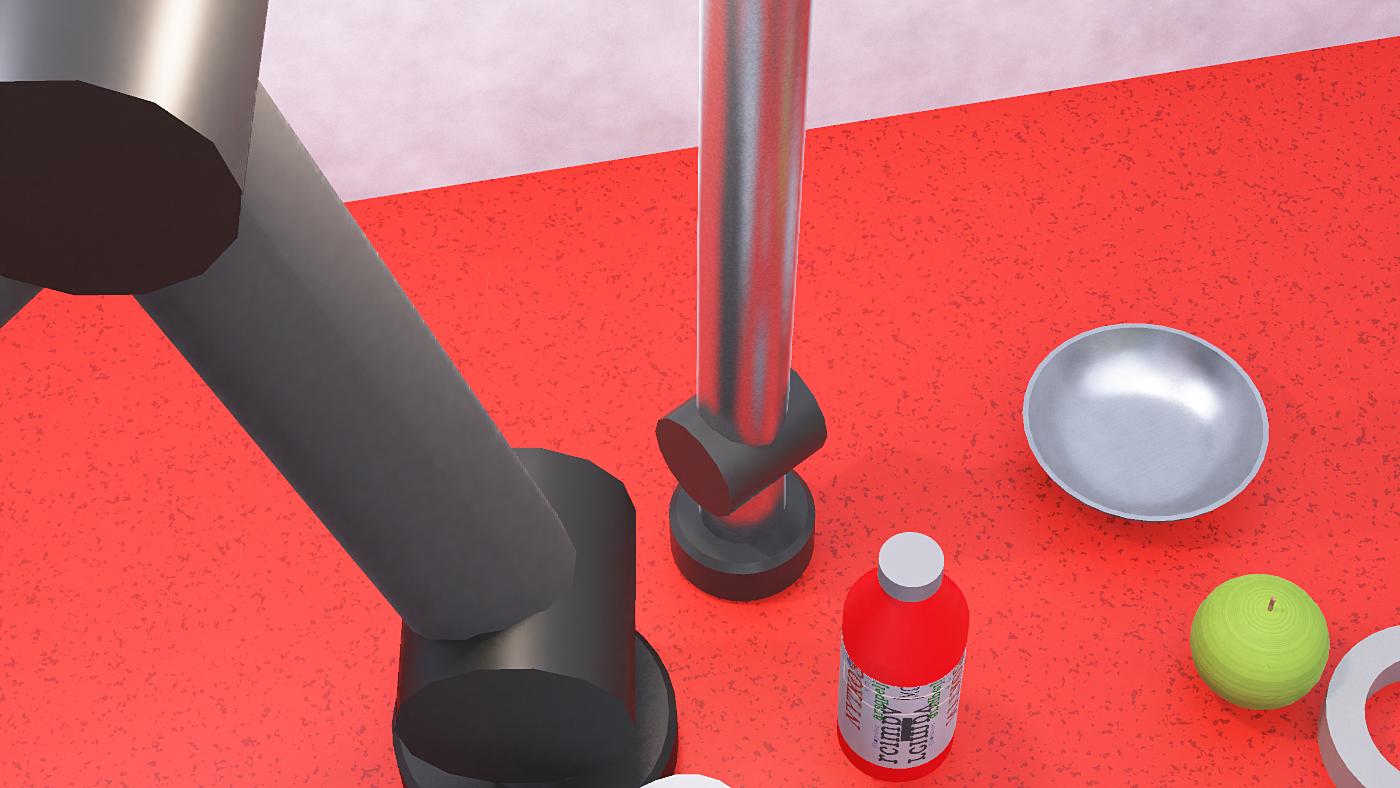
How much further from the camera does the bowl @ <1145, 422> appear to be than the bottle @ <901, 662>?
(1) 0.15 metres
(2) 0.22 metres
2
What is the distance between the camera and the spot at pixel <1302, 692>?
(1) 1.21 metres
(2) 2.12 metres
1
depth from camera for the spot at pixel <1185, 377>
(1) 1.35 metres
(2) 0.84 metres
1
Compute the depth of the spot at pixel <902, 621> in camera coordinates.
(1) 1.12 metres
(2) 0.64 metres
1
